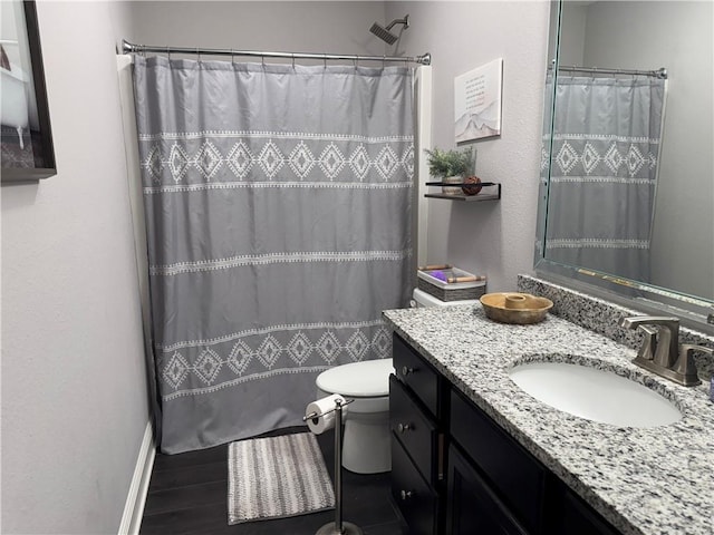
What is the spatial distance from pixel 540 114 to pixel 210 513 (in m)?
1.94

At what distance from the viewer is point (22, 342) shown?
93cm

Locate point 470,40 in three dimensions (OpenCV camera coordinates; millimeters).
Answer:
(468, -939, 2008)

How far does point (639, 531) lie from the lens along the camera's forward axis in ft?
2.12

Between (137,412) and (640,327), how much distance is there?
75.9 inches

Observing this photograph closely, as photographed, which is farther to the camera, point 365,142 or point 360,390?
point 365,142

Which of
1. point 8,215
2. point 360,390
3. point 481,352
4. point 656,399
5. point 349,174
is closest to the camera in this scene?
point 8,215

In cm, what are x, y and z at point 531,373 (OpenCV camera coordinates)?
(45, 28, 125)

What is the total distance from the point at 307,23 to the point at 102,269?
195 cm

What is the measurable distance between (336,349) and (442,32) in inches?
64.6

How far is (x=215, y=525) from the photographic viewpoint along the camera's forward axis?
185 centimetres

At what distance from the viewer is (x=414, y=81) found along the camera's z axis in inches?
96.9

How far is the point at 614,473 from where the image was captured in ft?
2.50

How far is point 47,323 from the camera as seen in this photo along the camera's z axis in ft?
3.48

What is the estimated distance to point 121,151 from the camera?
2066 millimetres

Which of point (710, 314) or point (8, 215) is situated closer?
point (8, 215)

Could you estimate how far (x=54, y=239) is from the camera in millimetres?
1138

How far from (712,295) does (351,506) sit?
148cm

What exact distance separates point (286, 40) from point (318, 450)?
2252mm

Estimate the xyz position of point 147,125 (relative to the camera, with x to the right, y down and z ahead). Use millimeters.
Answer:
(-937, -637, 2174)

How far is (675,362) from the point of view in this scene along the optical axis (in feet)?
3.59

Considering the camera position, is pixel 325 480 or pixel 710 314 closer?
pixel 710 314

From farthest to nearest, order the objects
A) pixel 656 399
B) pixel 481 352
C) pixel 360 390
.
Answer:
1. pixel 360 390
2. pixel 481 352
3. pixel 656 399
